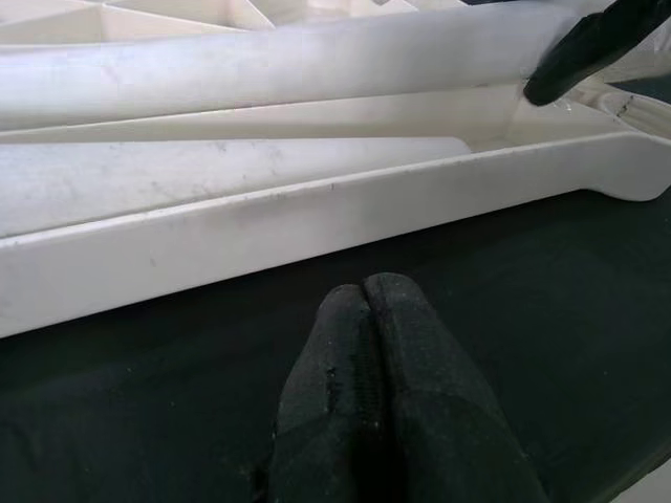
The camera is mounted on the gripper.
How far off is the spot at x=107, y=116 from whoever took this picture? roughly 15.2 centimetres
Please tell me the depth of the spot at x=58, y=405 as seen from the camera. roughly 12.7 centimetres
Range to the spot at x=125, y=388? roughly 13.3 centimetres
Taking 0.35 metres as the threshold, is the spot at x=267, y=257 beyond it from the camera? nope
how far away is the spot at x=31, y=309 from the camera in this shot roughly 12.6 centimetres
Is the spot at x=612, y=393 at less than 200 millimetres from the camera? yep
